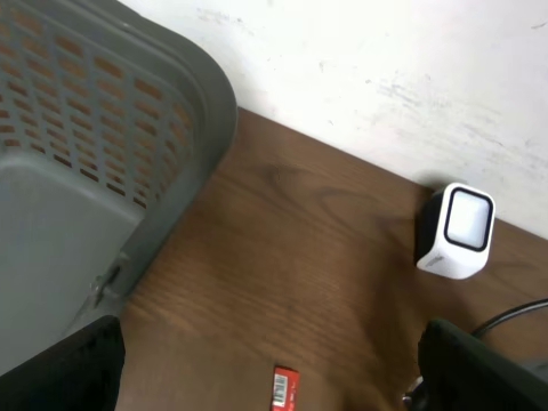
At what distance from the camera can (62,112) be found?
0.380 meters

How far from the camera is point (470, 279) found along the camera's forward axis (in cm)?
58.7

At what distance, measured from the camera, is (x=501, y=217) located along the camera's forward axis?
658 mm

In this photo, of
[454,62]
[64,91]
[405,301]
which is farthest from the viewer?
[405,301]

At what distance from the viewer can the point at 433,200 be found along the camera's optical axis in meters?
0.566

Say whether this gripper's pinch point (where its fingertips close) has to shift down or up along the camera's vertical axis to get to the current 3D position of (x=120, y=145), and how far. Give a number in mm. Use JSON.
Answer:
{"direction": "up", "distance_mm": 97}

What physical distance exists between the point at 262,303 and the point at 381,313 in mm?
173

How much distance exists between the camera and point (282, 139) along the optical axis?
0.600 m

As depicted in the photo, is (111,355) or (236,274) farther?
(236,274)

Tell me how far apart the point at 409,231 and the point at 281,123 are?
0.884 feet

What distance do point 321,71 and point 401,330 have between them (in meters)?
0.375

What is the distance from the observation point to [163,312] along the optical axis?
44.0 cm

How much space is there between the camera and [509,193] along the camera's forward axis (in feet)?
1.979

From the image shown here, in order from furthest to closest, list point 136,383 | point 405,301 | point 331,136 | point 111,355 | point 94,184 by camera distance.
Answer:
point 331,136 > point 405,301 > point 94,184 > point 136,383 > point 111,355

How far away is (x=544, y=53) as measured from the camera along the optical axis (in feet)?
1.326

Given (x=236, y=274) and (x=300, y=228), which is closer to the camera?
(x=236, y=274)

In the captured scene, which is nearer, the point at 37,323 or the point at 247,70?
the point at 37,323

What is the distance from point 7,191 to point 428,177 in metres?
0.619

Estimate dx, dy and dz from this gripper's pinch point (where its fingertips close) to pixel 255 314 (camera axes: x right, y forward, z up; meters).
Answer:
(-0.022, 0.374, -0.104)

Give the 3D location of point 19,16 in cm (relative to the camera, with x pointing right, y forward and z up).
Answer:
(-20.8, 29.8, 15.5)

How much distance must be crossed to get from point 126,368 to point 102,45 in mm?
328

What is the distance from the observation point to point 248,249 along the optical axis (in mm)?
504

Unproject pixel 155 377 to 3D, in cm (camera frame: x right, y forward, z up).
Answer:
(-13.2, 40.9, -19.1)

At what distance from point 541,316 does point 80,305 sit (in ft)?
2.227

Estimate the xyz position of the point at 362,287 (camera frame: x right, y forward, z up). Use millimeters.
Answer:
(125, 528, -116)

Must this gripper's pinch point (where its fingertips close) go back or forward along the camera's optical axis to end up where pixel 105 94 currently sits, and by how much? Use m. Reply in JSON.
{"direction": "forward", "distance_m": 0.234}

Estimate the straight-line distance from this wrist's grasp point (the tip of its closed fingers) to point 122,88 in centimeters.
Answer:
28.4
